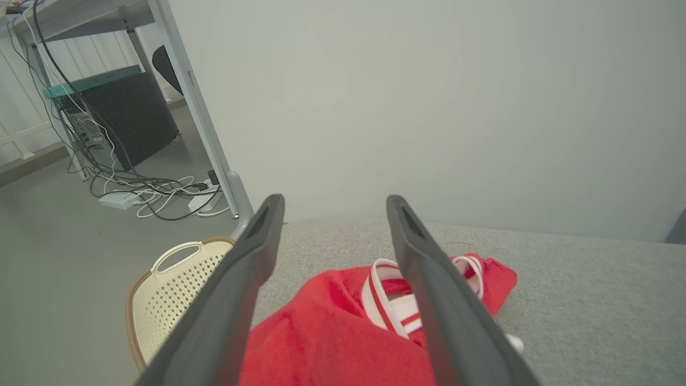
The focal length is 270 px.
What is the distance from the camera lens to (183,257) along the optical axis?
0.650 m

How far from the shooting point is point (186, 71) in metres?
0.597

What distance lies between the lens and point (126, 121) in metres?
1.405

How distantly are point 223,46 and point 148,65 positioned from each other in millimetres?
1458

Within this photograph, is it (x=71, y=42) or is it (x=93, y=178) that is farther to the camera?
(x=71, y=42)

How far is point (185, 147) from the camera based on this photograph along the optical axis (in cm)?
158.2

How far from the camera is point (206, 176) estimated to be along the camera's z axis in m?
1.236

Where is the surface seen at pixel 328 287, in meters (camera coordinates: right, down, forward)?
(-0.009, 0.060, 0.171)

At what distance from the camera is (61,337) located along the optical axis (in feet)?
2.179

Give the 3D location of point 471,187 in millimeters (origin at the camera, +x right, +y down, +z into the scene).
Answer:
(250, -11, 512)

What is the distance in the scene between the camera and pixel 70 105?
1.236m

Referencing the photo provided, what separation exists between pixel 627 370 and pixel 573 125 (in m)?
0.381

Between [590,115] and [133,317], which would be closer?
[590,115]

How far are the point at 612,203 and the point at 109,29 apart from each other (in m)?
1.943

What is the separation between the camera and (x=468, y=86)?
0.420m

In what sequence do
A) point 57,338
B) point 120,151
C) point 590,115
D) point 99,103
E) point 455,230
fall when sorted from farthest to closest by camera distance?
point 120,151, point 99,103, point 57,338, point 590,115, point 455,230

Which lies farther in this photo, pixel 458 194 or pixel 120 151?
pixel 120 151

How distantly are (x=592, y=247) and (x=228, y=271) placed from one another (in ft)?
1.012

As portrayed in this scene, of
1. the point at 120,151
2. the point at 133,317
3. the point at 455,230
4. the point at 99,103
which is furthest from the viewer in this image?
the point at 120,151

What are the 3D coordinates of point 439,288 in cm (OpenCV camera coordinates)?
(2.4, 2.4, 6.6)

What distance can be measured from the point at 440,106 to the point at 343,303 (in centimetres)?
40.0

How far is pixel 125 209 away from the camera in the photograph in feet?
3.706

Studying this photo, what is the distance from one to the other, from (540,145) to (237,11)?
58.6 centimetres
